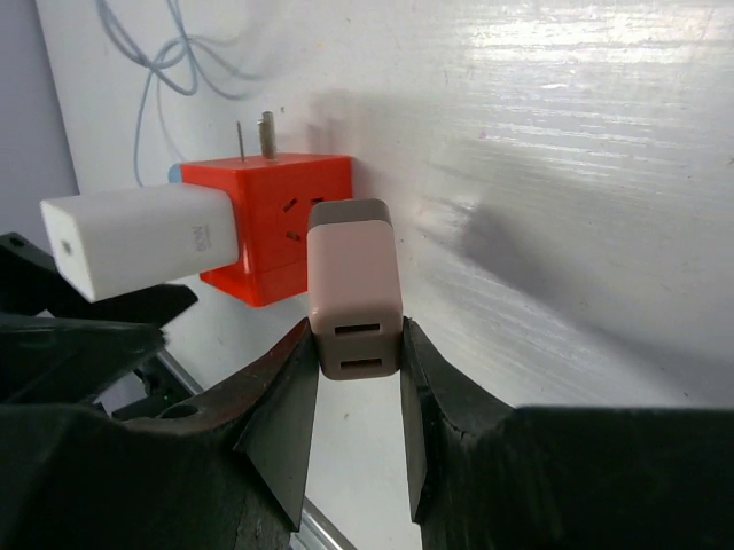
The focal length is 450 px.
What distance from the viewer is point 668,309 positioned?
12.9 centimetres

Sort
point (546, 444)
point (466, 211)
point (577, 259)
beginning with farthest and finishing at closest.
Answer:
point (466, 211) > point (577, 259) > point (546, 444)

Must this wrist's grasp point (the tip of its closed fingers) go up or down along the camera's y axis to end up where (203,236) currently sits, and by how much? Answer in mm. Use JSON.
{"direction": "up", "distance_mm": 32}

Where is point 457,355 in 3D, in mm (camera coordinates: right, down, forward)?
(35, 35, 193)

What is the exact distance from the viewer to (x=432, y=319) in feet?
0.65

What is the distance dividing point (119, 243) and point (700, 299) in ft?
0.59

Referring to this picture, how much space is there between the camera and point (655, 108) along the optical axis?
11.8 cm

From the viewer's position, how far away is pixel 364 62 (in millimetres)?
185

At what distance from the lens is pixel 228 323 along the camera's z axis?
0.36 meters

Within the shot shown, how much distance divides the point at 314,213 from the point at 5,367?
190 millimetres

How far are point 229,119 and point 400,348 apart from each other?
0.679ft

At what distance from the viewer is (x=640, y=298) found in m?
0.13

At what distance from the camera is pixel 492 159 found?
0.16 metres

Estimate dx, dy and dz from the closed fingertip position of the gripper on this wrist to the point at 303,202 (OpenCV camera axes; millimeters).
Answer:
(-26, -49, 44)

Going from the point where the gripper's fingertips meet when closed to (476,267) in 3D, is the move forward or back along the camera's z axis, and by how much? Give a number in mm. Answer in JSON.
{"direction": "forward", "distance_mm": 24}

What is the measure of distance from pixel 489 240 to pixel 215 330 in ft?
0.95

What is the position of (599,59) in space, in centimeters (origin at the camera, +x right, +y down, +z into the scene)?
(6.2, -6.0, 12.4)

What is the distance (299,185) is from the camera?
0.19 meters

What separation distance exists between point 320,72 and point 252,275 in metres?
0.10

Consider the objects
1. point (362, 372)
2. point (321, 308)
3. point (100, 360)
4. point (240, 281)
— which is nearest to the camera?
point (362, 372)

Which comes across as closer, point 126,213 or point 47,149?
point 126,213

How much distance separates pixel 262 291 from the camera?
7.45 inches

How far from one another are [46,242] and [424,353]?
0.69m

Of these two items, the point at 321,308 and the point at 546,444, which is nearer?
the point at 546,444

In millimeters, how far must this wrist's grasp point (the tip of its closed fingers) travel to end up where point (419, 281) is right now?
56

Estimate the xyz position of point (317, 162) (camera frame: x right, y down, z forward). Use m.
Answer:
(-0.025, -0.048, 0.193)

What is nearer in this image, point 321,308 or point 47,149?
point 321,308
